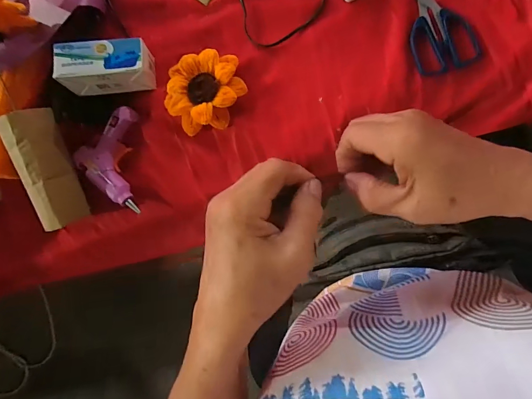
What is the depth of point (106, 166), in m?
0.430
